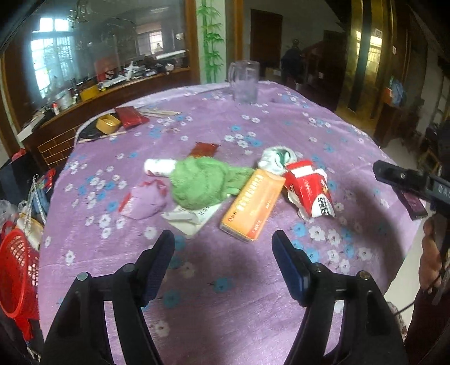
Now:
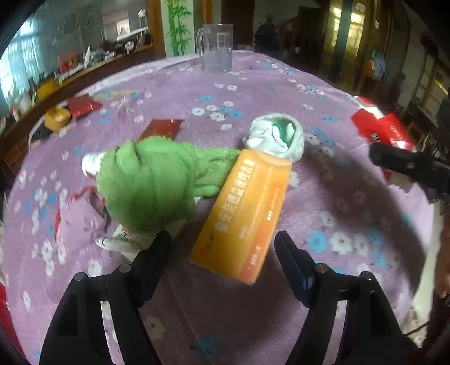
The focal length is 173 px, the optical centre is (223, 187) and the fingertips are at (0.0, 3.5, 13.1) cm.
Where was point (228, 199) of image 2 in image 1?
[245, 194]
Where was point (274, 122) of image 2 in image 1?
[277, 151]
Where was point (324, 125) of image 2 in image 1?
[322, 154]
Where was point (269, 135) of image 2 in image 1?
[272, 160]
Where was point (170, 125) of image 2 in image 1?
[211, 148]
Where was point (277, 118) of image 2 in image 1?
[279, 149]
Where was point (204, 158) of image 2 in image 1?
[233, 172]
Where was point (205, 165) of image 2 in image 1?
[233, 176]
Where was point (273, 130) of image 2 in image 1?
[275, 157]
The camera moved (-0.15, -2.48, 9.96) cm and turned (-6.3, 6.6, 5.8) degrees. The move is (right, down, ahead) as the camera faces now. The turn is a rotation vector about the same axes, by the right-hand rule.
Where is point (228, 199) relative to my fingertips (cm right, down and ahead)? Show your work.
Match in image 1: (245, 194)
Lens distortion: small
With the camera's turn undone = (245, 194) rotated by (6.3, -6.6, -5.8) degrees = (225, 174)
Disparity in y = 174 - 199 = -25 px
Pixels from centre = 174 - 187 = -13 px
Depth = (focal length × move down - pixels from centre × move ahead) / disparity = (173 × (-2.48) - (-13) × 9.96) / (-25) = (-429.04 - (-129.48)) / (-25) = -299.56 / (-25) = 12.0 cm
Right of the camera = (x - centre x) × depth / focal length = (228 - 223) × 12.0 / 173 = 0.3 cm
Down from the camera = (y - centre y) × depth / focal length = (199 - 187) × 12.0 / 173 = 0.8 cm
From the fingertips = (right, down, depth) - fingertips = (0.3, 0.8, 12.0) - (0.0, 3.5, 13.1) = (0.3, -2.7, -1.1) cm
If I closed now, would that point be between the fingertips? no
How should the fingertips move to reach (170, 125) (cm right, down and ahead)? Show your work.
Match in image 1: (211, 148)
Lens distortion: too large to triangulate
Depth by eye ≈ 19.0 cm
Right of the camera ≈ -6.4 cm
Down from the camera ≈ -7.4 cm
From the fingertips = (right, down, depth) - fingertips = (-6.4, -7.4, 19.0) - (0.0, 3.5, 13.1) = (-6.4, -10.9, 5.9) cm
If I closed now, would that point be between the fingertips? no
